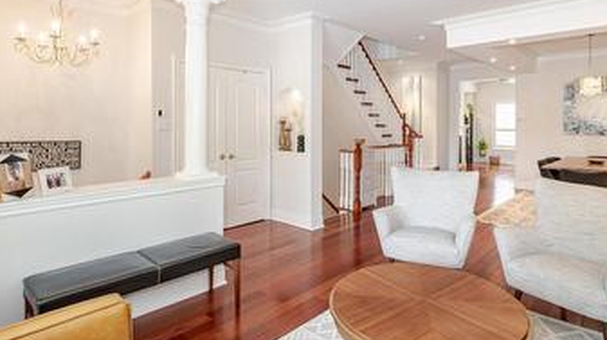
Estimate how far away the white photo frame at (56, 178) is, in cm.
267.6
